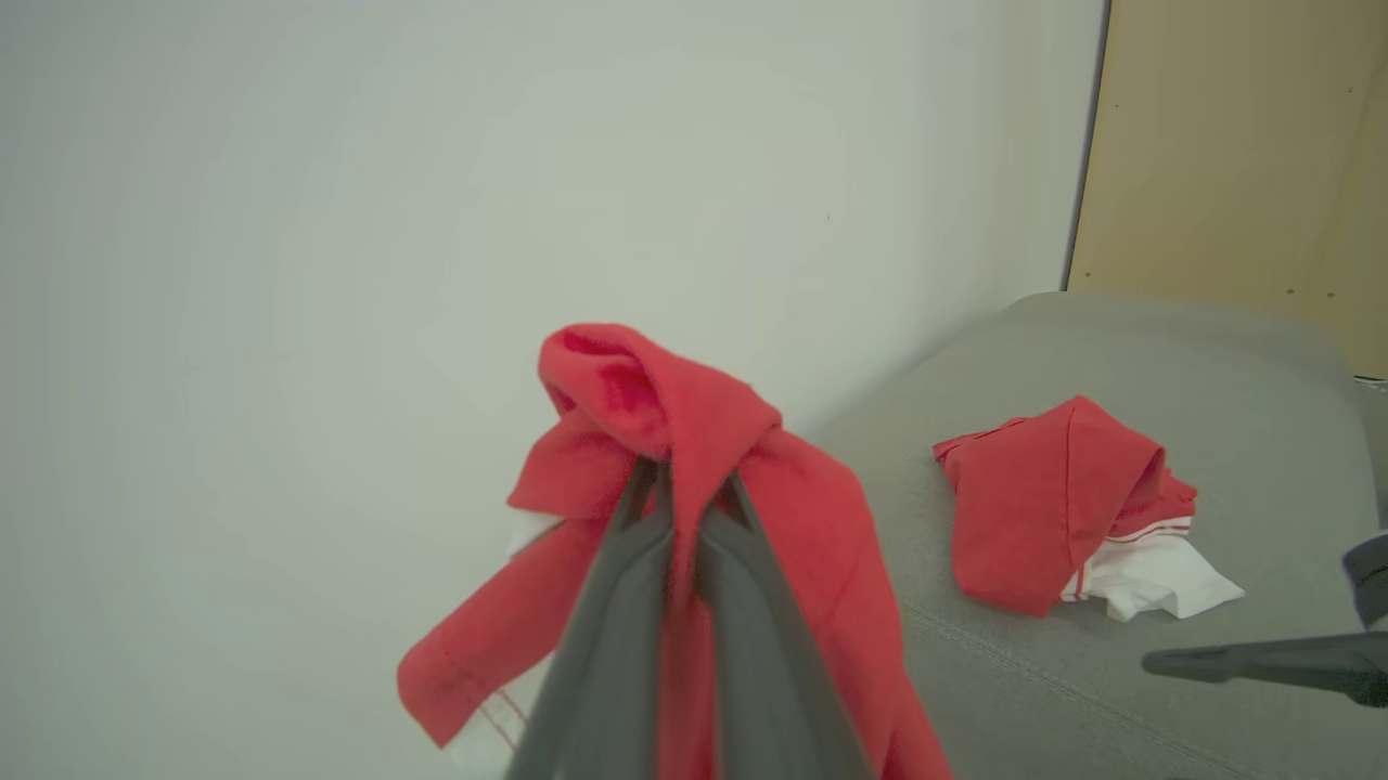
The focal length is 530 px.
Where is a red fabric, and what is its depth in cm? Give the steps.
Pixel: (1063, 480)
Opposite edges: (952, 555), (1134, 431)
Size in pixels = √((1134 − 952)² + (555 − 431)²) = 220 px
Real size ≈ 16.3 cm
Depth = focal length × real size / size in pixels = 530 × 16.3 / 220 = 39.3 cm
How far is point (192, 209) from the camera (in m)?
0.300
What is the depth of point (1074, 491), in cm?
37.9
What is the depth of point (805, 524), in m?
0.107
